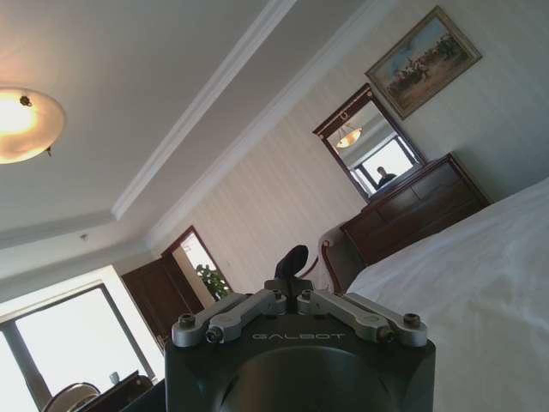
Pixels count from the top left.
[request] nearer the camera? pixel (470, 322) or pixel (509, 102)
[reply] pixel (470, 322)
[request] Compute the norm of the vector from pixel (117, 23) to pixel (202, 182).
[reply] 2.75m
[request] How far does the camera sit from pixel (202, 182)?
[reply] 4.62m
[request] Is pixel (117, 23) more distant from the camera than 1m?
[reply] yes
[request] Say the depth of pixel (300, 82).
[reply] 3.70m
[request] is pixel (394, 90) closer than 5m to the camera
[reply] yes
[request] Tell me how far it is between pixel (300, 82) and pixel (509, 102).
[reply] 1.97m
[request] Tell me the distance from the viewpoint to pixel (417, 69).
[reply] 3.11m
